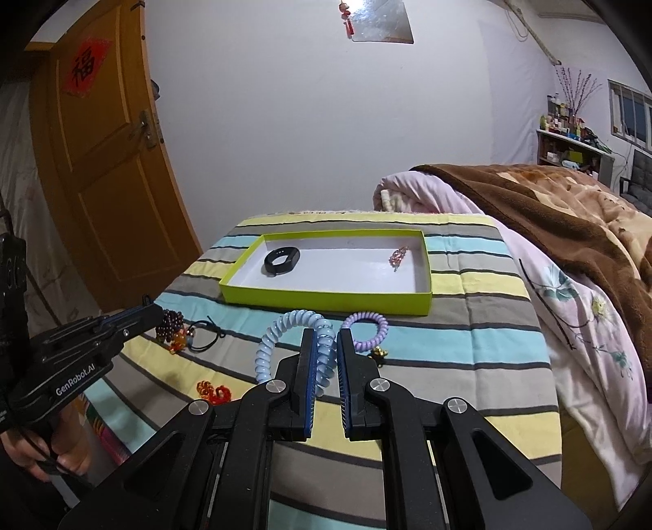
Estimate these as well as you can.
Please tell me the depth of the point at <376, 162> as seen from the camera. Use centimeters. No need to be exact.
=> approx. 133 centimetres
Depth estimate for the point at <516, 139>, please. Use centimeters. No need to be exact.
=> approx. 133 centimetres
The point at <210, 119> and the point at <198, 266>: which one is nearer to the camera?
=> the point at <198, 266>
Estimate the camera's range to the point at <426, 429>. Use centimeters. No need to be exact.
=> approx. 6 centimetres
